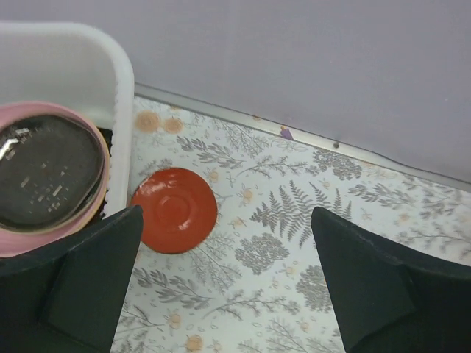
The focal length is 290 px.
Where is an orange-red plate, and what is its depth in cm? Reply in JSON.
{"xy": [177, 200], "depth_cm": 40.6}
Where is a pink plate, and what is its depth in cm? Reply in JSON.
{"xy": [15, 244], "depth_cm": 32.2}
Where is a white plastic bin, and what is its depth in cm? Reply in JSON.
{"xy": [69, 65], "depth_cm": 36.0}
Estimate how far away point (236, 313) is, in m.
0.376
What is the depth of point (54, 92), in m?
0.398
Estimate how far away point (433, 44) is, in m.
0.280
